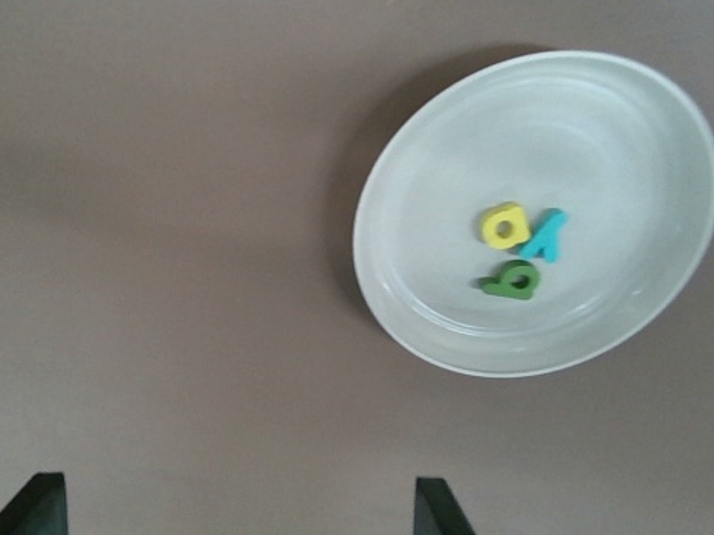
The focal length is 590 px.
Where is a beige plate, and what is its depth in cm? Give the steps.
Position in the image: (619, 104)
Opposite edges: (366, 299), (709, 127)
Size in the image = sqrt((709 - 366)^2 + (299 - 127)^2) = 384 px
Actual size: about 19.8 cm
Depth = focal length * actual size / size in the image = 590 * 19.8 / 384 = 30.4 cm
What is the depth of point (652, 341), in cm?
39.0
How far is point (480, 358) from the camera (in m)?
0.379
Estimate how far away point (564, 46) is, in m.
0.304
